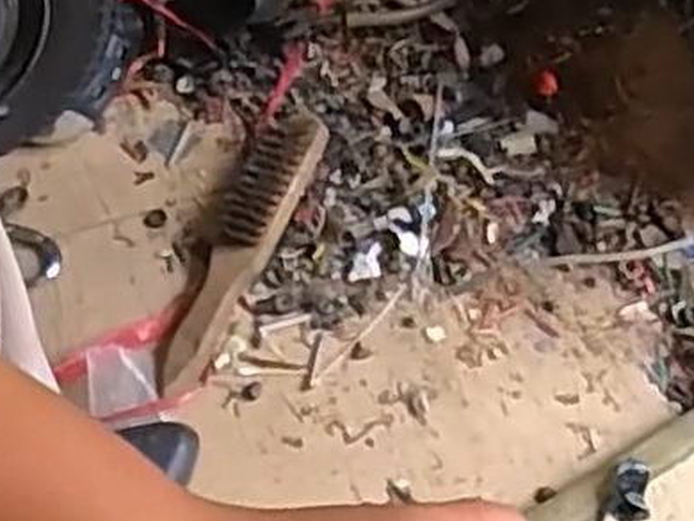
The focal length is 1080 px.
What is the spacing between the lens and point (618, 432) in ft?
2.540

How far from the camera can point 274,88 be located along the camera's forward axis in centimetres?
91.7

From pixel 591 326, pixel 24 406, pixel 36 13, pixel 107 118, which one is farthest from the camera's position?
pixel 107 118

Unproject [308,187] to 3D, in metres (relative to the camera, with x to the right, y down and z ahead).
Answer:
(-0.031, -0.058, 0.859)

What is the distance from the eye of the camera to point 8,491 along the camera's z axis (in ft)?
0.861

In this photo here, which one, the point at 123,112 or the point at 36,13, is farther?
the point at 123,112

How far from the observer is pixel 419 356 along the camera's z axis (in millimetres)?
805

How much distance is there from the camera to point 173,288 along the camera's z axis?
83.3cm

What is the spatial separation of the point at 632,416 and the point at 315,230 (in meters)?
0.273

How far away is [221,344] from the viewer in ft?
2.628

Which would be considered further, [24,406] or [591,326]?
[591,326]

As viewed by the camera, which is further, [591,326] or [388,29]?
[388,29]

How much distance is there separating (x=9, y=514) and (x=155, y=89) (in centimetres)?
68.8

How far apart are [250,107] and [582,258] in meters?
0.303

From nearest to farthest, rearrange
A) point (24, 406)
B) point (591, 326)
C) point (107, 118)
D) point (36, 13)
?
point (24, 406) → point (36, 13) → point (591, 326) → point (107, 118)

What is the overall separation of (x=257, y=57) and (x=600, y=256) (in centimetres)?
33.0

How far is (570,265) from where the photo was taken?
837 millimetres

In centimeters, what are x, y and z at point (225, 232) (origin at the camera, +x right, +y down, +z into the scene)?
(-9.3, -2.2, 82.3)

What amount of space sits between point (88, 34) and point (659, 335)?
1.531ft

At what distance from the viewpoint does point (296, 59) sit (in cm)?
92.5

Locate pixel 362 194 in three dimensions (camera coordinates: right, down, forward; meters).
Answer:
(0.012, -0.052, 0.858)

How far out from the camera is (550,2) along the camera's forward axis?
37.74 inches

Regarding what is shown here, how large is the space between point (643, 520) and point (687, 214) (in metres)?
0.252
